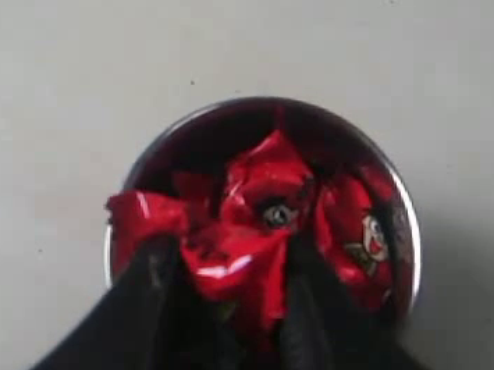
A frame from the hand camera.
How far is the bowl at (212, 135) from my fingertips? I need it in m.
0.040 metres
